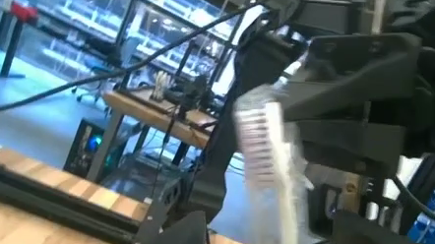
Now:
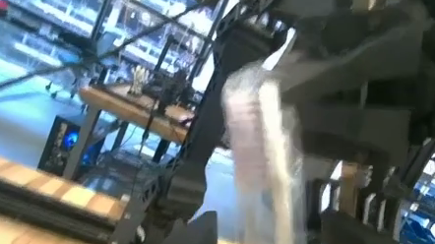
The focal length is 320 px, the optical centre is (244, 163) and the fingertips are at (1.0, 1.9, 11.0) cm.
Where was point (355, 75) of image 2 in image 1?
[354, 95]
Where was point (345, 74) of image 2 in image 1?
[345, 94]
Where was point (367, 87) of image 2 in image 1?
[370, 104]
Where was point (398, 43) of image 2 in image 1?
[394, 69]
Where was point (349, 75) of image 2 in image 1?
[348, 95]
